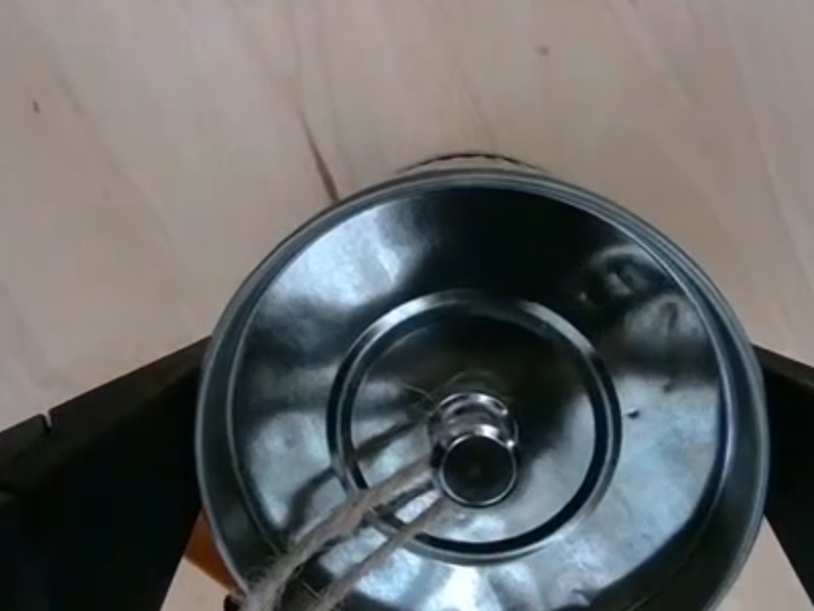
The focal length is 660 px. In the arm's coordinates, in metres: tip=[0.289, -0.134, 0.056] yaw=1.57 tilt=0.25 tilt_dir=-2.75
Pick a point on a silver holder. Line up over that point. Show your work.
Silver holder: pixel (480, 388)
Spot straight below the gripper: (472, 366)
Error right in the picture: about 0.001 m
Error up in the picture: about 0.004 m
Picture right, in the arm's axes = (cos(yaw), sin(yaw)) = (cos(1.57), sin(1.57)) = (0.001, 1.000)
Picture up, in the arm's axes = (-sin(yaw), cos(yaw)) = (-1.000, 0.001)
Move = error right * picture right + error up * picture up = 0.001 * (0.001, 1.000) + 0.004 * (-1.000, 0.001) = (-0.004, 0.001) m
Target = tip + move = (0.289, -0.134) + (-0.004, 0.001) = (0.285, -0.133) m
Distance to move = sqrt((-0.004)^2 + 0.001^2) = 0.004 m
Lined up to begin with (within 0.02 m)? 0.004 < 0.02, so yes
